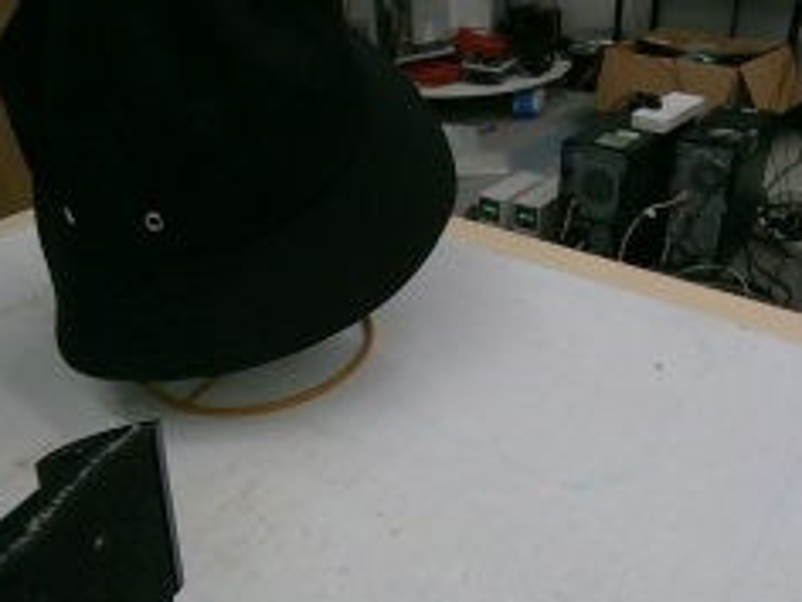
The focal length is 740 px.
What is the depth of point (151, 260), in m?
0.366
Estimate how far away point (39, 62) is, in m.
0.340
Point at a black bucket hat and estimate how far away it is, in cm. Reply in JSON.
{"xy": [232, 137], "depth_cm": 33.6}
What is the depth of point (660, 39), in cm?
274.8
